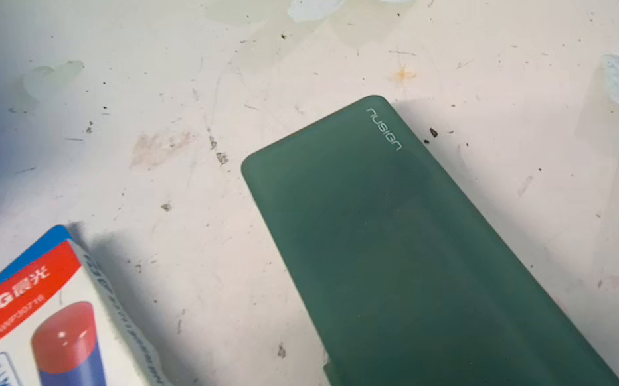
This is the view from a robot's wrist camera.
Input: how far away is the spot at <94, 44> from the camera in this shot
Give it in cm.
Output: 32.5cm
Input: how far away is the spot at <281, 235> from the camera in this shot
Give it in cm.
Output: 17.8cm
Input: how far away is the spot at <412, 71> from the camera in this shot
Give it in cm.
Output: 24.7cm
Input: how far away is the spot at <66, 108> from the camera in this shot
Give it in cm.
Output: 29.0cm
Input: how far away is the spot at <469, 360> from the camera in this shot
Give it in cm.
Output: 13.8cm
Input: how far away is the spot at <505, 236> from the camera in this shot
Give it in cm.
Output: 17.8cm
